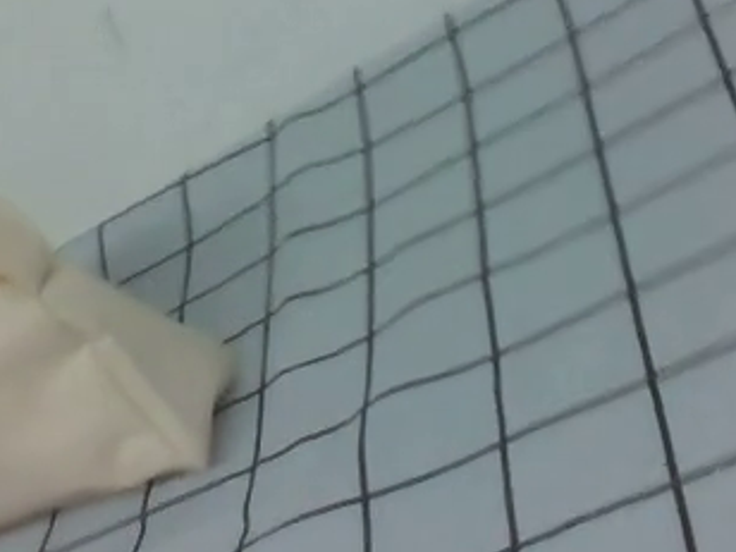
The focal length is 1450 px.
Tell me if the spot at x=280, y=438 is nearer to the camera than 10 inches. Yes or no? no
Tell me if the spot at x=591, y=400 is nearer to the camera than 10 inches. Yes or no? no
Tell me if the spot at x=366, y=144 is nearer to the camera than 10 inches. Yes or no? no
Tell me if the spot at x=240, y=216 is nearer to the camera than 20 inches. Yes or no? no
Tell me if the spot at x=703, y=431 is nearer to the camera than 9.5 inches. Yes or no? no
